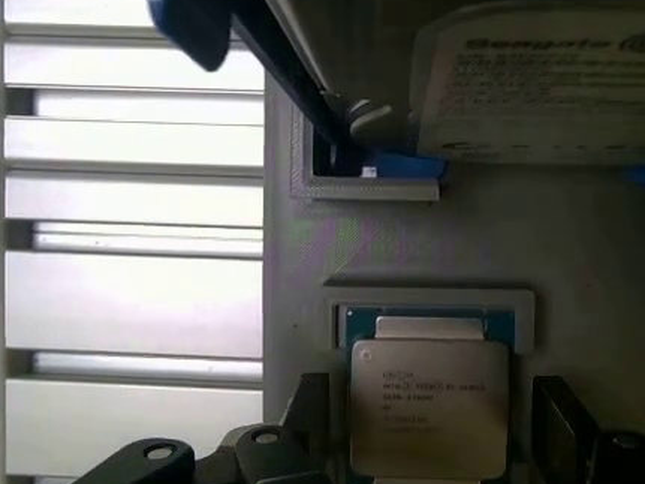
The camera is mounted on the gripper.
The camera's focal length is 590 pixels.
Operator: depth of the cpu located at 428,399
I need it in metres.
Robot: Depth: 0.154m.
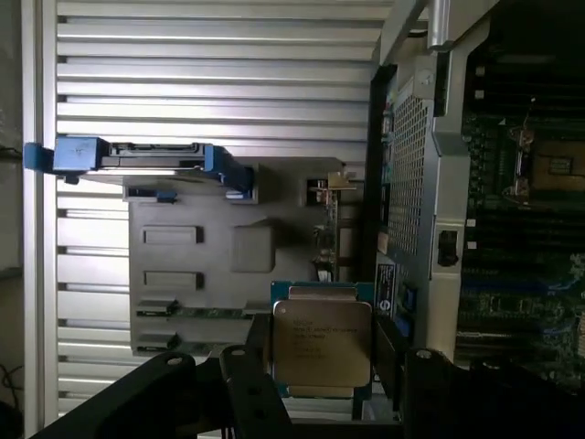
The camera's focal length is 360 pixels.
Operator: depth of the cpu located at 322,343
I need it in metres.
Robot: Depth: 0.135m.
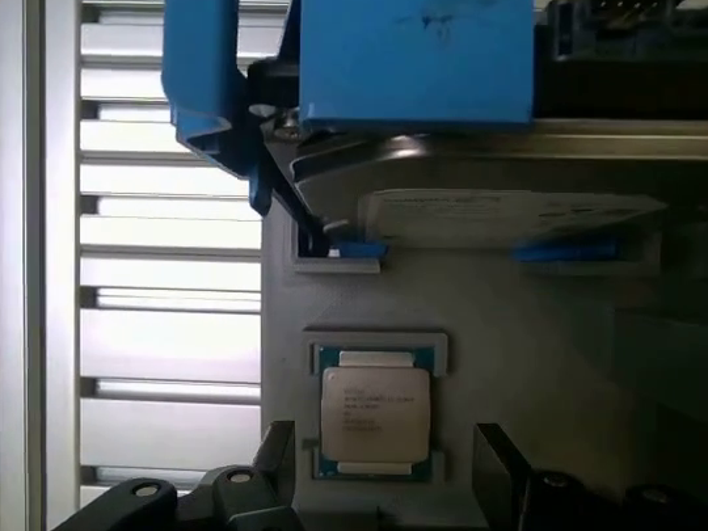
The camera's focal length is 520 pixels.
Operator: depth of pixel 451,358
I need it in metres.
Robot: Depth: 0.209m.
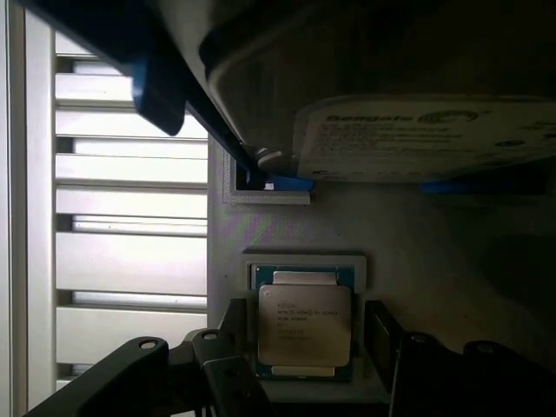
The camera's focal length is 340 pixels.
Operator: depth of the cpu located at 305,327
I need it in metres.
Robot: Depth: 0.152m.
